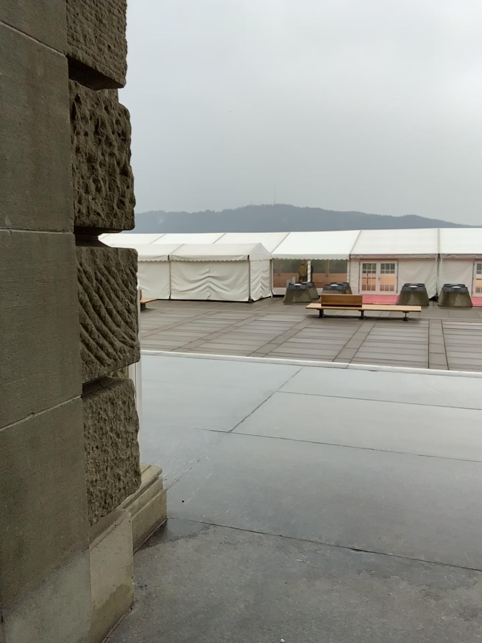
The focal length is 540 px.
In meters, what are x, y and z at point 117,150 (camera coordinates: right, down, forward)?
(-0.42, -0.57, 1.81)

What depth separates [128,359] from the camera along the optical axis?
2.02 metres

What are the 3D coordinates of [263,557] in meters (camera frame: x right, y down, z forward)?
(0.10, 1.10, 2.48)

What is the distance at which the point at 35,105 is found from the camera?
1.46 meters

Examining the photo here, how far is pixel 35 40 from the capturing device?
1.44m

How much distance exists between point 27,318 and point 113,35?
101 cm

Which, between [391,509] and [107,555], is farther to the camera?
[391,509]

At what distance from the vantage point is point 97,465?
1854 mm

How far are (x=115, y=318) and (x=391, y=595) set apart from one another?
1.59 meters

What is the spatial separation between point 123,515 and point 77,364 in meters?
0.72

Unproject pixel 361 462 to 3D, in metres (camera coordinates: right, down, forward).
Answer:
(0.80, 0.95, 3.58)

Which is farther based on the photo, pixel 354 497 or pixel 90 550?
pixel 354 497

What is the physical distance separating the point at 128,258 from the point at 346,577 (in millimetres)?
1637

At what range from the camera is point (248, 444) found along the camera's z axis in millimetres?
3943

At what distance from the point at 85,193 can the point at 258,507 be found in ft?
6.53

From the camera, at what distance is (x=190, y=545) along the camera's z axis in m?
2.59

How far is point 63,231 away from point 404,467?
2760mm

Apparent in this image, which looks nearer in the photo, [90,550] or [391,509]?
[90,550]

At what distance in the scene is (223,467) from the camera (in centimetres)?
352

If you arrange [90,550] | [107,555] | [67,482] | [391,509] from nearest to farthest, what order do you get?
[67,482] < [90,550] < [107,555] < [391,509]

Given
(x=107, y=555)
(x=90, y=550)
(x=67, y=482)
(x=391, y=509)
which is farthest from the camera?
(x=391, y=509)

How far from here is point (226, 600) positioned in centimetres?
217

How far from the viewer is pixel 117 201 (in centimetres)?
182
